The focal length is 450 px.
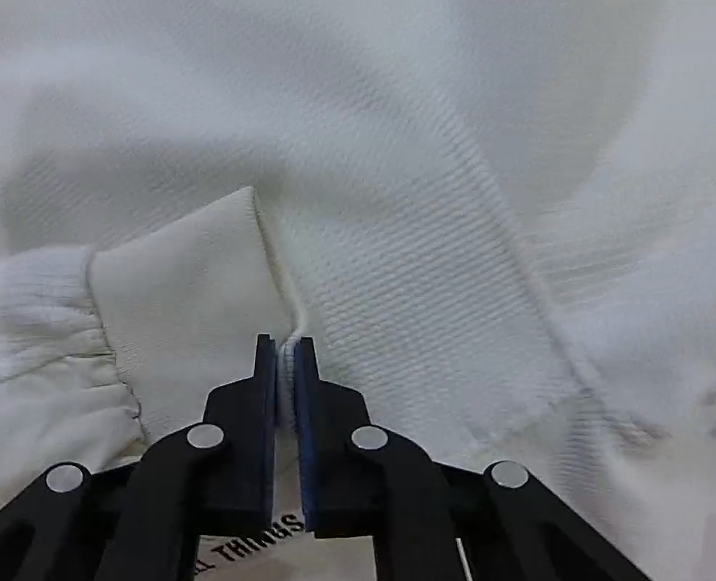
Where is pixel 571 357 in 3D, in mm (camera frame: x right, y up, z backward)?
(67, -22, -129)

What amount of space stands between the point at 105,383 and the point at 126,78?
0.339 feet

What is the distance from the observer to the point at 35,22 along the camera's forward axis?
0.403 ft

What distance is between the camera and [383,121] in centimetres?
12.6

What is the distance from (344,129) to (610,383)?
0.118m

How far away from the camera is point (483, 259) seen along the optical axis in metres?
0.129

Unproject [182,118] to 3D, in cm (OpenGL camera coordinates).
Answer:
(-5.5, 5.4, -12.7)

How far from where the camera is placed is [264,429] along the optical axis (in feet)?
0.293

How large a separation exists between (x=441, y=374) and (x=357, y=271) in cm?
4.0

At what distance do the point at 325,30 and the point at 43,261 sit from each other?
123 mm

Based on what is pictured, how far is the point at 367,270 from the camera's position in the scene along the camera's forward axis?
129 millimetres

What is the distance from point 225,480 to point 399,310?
72mm

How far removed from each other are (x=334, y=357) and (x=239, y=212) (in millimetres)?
51

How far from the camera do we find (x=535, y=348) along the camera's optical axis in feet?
0.425

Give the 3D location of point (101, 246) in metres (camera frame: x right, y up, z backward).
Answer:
(-0.085, 0.013, -0.133)

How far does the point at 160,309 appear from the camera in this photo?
12.8 centimetres

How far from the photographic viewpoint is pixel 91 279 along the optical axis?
12.6cm

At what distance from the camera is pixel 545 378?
13.0cm
